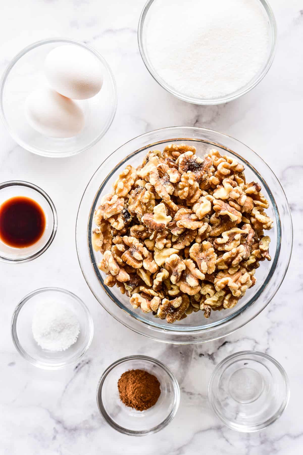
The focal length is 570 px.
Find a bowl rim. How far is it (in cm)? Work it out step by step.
Location: (137, 317)
Edge pixels: (171, 341), (195, 128)
Size in the image = √((195 − 171)² + (341 − 128)²) = 214 px
Real size ≈ 19.5 cm
Depth = focal length × real size / size in the image = 570 × 19.5 / 214 = 51.9 cm
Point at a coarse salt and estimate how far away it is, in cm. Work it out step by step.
Location: (55, 326)
Edge pixels: (43, 303), (67, 348)
Size in the image = √((67 − 43)² + (348 − 303)²) = 51 px
Real size ≈ 5.0 cm
Depth = focal length × real size / size in the image = 570 × 5.0 / 51 = 55.9 cm
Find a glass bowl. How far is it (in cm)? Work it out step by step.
Location: (197, 319)
Edge pixels: (130, 141), (239, 326)
Size in the image = √((239 − 130)² + (326 − 141)²) = 215 px
Real size ≈ 19.5 cm
Depth = focal length × real size / size in the image = 570 × 19.5 / 215 = 51.7 cm
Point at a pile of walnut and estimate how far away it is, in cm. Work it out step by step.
Location: (182, 233)
Edge pixels: (102, 270), (263, 196)
Size in the image = √((263 − 102)² + (270 − 196)²) = 177 px
Real size ≈ 14.5 cm
Depth = focal length × real size / size in the image = 570 × 14.5 / 177 = 46.7 cm
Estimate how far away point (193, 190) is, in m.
0.463
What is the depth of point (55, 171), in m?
0.566
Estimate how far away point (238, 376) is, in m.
0.571
